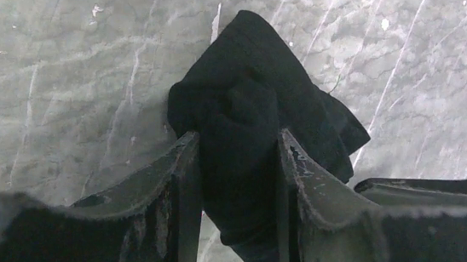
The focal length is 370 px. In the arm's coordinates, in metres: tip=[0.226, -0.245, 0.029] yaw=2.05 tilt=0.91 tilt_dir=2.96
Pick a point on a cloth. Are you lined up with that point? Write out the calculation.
Cloth: at (253, 88)
Going straight down, the gripper lands at: (241, 132)
Gap right in the picture ≈ 0.005 m
Gap up in the picture ≈ 0.018 m
Picture right, in the arm's axes = (cos(yaw), sin(yaw)) = (cos(2.05), sin(2.05)) = (-0.461, 0.887)
Picture up, in the arm's axes = (-sin(yaw), cos(yaw)) = (-0.887, -0.461)
Move = gap right × picture right + gap up × picture up = 0.005 × (-0.461, 0.887) + 0.018 × (-0.887, -0.461) = (-0.018, -0.004) m
New position = tip + move = (0.226, -0.245) + (-0.018, -0.004) = (0.208, -0.249) m
Length of the move = √((-0.018)² + (-0.004)²) = 0.018 m
Lined up (within 0.02 m)? 0.018 < 0.02, so yes
